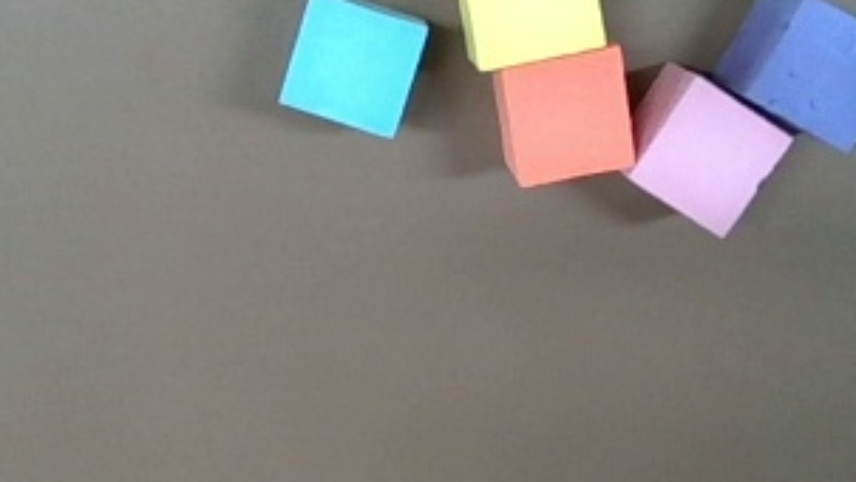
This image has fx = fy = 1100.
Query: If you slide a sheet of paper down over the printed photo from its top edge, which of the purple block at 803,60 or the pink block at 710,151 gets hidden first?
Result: the purple block
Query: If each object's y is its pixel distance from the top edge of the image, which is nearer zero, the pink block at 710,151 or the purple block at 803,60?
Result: the purple block
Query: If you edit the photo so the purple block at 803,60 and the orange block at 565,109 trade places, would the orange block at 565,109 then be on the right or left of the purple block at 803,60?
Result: right
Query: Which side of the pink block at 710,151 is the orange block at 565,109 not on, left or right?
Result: right
